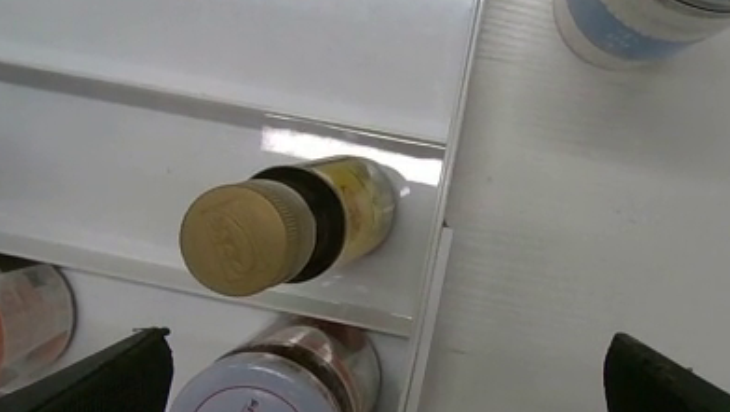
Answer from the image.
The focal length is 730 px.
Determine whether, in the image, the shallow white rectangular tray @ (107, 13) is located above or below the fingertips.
In the image, the shallow white rectangular tray @ (107, 13) is above the fingertips.
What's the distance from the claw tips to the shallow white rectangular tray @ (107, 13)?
0.256 m from the fingertips.
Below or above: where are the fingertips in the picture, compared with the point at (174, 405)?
The fingertips appear above the point at (174, 405) in the picture.
